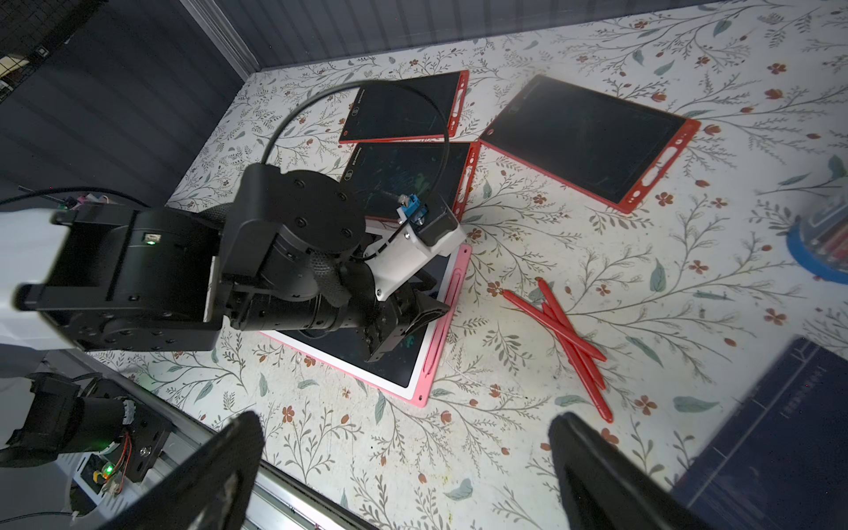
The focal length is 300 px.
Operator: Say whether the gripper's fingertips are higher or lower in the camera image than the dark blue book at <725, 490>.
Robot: Higher.
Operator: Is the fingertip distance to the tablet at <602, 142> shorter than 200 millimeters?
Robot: No.
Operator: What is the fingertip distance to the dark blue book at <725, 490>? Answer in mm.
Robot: 285 millimeters.
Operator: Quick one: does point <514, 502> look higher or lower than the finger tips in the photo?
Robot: Lower.
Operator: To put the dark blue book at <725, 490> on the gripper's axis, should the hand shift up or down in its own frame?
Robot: Down.
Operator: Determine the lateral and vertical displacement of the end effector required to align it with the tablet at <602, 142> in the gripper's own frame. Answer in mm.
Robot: Right 240 millimeters and up 44 millimeters.
